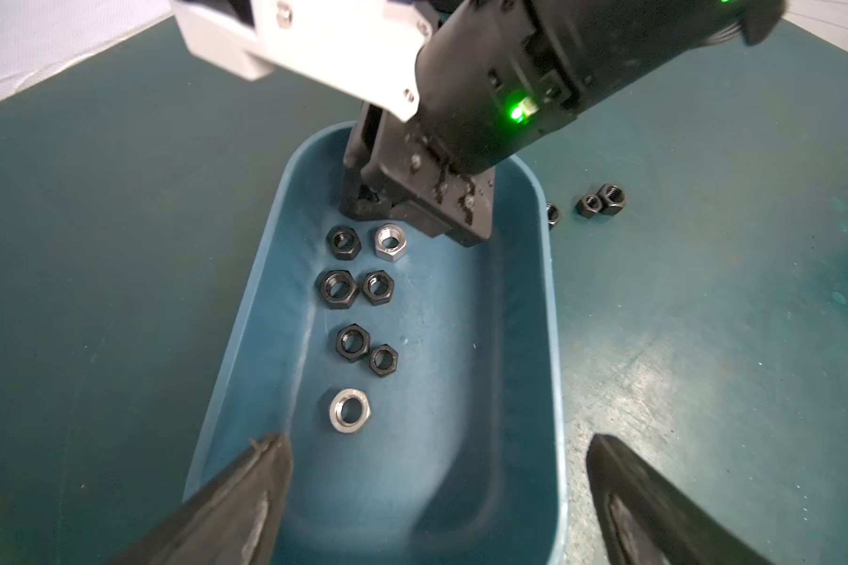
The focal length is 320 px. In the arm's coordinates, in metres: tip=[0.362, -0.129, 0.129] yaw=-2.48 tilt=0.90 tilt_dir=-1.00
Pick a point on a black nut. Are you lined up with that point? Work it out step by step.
Black nut: at (376, 283)
Spot straight below the gripper: (419, 439)
Offset right in the image ≈ -0.033 m
Offset up in the image ≈ 0.096 m
Image right, in the arm's axes = (cos(yaw), sin(yaw)) = (cos(-2.48), sin(-2.48)) = (-0.789, -0.614)
Image up, in the arm's axes = (-sin(yaw), cos(yaw)) = (0.614, -0.789)
Move = offset right × image right + offset up × image up = -0.033 × (-0.789, -0.614) + 0.096 × (0.614, -0.789) = (0.085, -0.055) m
Target = tip + move = (0.362, -0.129) + (0.085, -0.055) = (0.447, -0.184) m
Length of the move = √(0.085² + (-0.055)²) = 0.101 m
Lined up (within 0.02 m)? 0.101 ≥ 0.02, so no
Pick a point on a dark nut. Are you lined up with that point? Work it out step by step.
Dark nut: at (351, 344)
Spot straight below the gripper: (419, 439)
Offset right in the image ≈ -0.047 m
Offset up in the image ≈ 0.055 m
Image right, in the arm's axes = (cos(yaw), sin(yaw)) = (cos(-2.48), sin(-2.48)) = (-0.789, -0.614)
Image up, in the arm's axes = (-sin(yaw), cos(yaw)) = (0.614, -0.789)
Move = offset right × image right + offset up × image up = -0.047 × (-0.789, -0.614) + 0.055 × (0.614, -0.789) = (0.071, -0.015) m
Target = tip + move = (0.362, -0.129) + (0.071, -0.015) = (0.433, -0.144) m
Length of the move = √(0.071² + (-0.015)²) = 0.073 m
Lined up (within 0.02 m)? 0.073 ≥ 0.02, so no
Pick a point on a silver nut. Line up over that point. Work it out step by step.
Silver nut: at (389, 234)
Spot straight below the gripper: (419, 439)
Offset right in the image ≈ -0.026 m
Offset up in the image ≈ 0.134 m
Image right, in the arm's axes = (cos(yaw), sin(yaw)) = (cos(-2.48), sin(-2.48)) = (-0.789, -0.614)
Image up, in the arm's axes = (-sin(yaw), cos(yaw)) = (0.614, -0.789)
Move = offset right × image right + offset up × image up = -0.026 × (-0.789, -0.614) + 0.134 × (0.614, -0.789) = (0.103, -0.090) m
Target = tip + move = (0.362, -0.129) + (0.103, -0.090) = (0.465, -0.219) m
Length of the move = √(0.103² + (-0.090)²) = 0.137 m
Lined up to begin with (within 0.02 m)? 0.137 ≥ 0.02, so no
